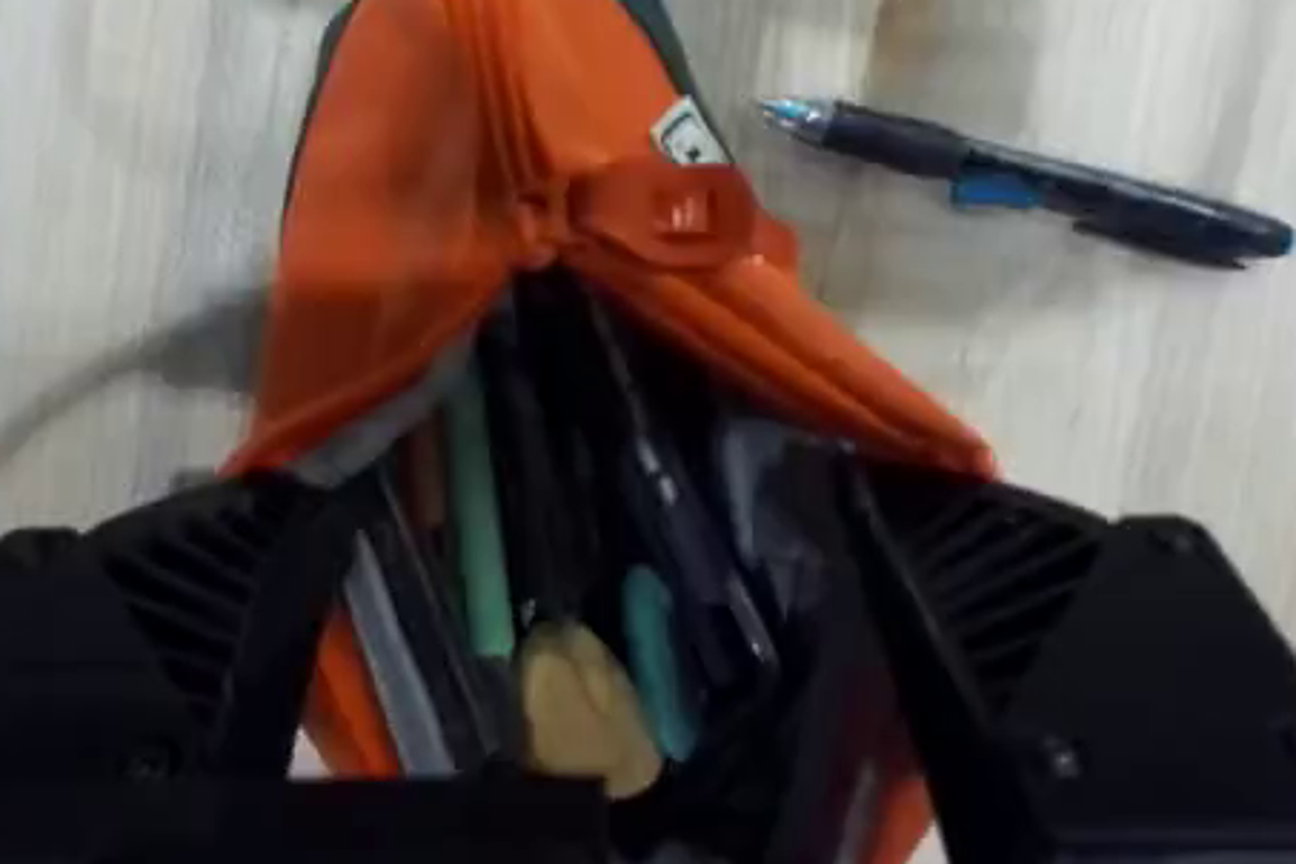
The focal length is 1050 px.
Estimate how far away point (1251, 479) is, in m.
0.284
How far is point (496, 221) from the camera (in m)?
0.189
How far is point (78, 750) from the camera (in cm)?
11.1
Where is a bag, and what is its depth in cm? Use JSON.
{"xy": [439, 147], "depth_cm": 19.7}
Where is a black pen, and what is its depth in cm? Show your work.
Pixel: (1025, 175)
Edges: (765, 115), (1281, 254)
Apparent size = √((1281 − 765)² + (254 − 115)²) = 534 px
Physical size ≈ 14.0 cm
Depth = focal length × physical size / apparent size = 1050 × 14.0 / 534 = 27.5 cm
